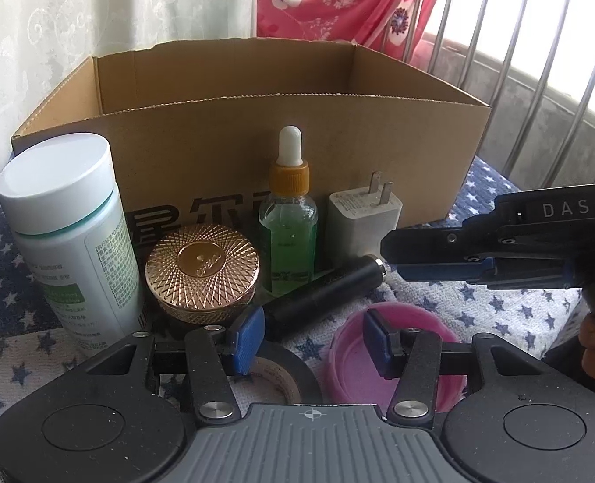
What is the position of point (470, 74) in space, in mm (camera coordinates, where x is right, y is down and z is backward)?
(579, -570, -903)

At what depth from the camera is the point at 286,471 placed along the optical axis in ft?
0.15

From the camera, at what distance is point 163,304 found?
0.443 ft

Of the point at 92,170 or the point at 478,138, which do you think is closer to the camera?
the point at 92,170

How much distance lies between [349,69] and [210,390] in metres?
0.37

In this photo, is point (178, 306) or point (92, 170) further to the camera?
point (178, 306)

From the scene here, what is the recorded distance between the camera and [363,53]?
320 millimetres

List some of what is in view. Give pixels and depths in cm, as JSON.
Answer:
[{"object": "open cardboard box", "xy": [269, 146], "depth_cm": 15.7}, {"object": "gold-lidded jar", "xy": [201, 271], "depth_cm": 14.4}, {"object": "white bottle", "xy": [67, 229], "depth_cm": 9.2}, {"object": "pink lid", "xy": [352, 361], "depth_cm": 15.8}, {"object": "white charger plug", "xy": [364, 222], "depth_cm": 18.2}, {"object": "metal railing", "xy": [548, 67], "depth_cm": 63.7}]

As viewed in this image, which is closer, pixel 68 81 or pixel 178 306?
pixel 178 306

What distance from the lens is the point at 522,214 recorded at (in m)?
0.10

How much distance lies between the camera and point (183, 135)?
136 mm

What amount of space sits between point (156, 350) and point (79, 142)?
8.4 centimetres

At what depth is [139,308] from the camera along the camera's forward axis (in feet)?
0.47

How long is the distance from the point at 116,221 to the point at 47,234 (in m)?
0.03

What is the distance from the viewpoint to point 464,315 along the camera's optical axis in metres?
0.19

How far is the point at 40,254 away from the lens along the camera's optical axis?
91 mm

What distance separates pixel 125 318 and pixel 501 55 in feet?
3.74

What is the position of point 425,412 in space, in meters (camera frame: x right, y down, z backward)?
(0.026, 0.036, -0.059)
